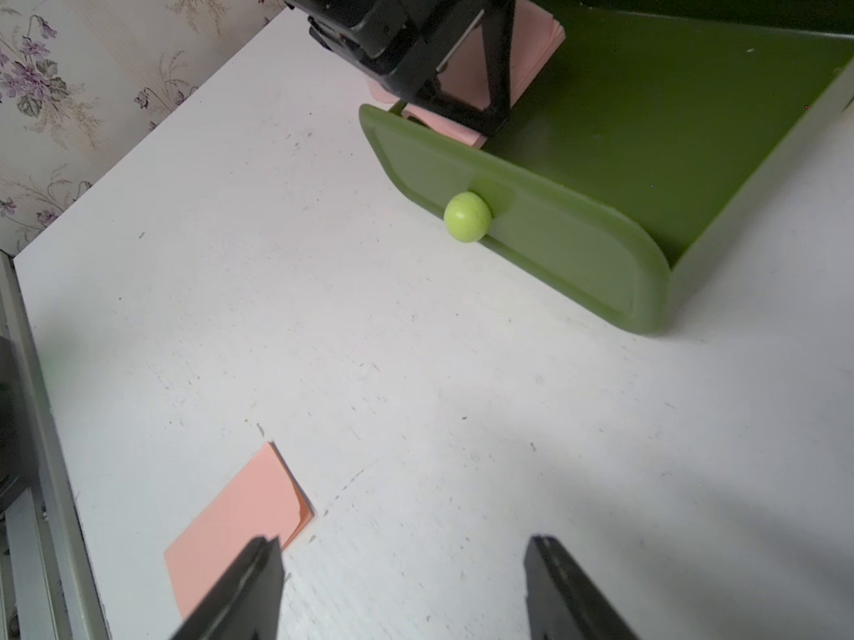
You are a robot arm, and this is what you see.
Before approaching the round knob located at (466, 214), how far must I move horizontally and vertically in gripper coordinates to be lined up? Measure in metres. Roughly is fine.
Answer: Right by 0.03 m, up by 0.03 m.
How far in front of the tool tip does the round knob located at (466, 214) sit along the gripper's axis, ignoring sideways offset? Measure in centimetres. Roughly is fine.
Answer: 15 cm.
